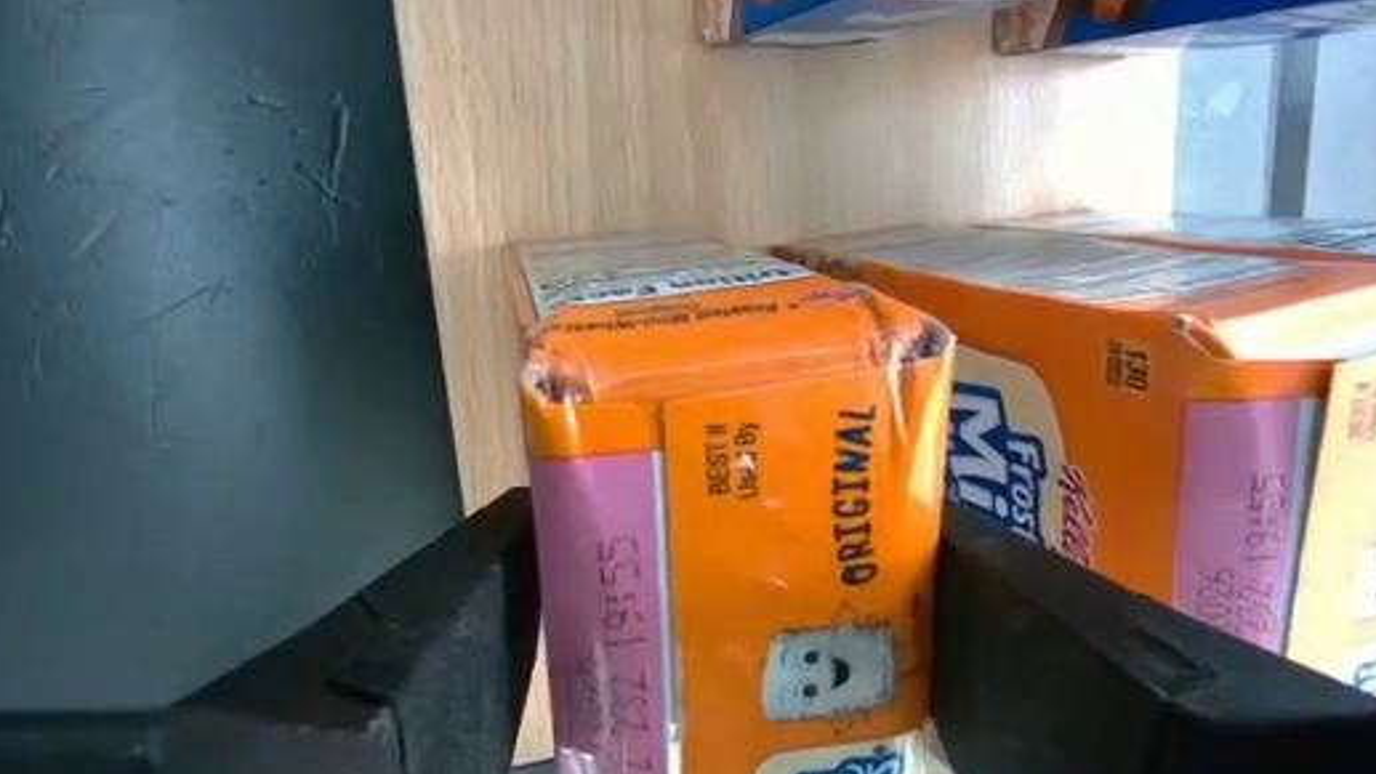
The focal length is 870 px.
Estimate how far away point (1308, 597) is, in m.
0.103
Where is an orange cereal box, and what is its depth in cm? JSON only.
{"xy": [725, 538], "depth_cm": 8.2}
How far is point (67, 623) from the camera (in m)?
0.226
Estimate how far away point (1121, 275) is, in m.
0.130
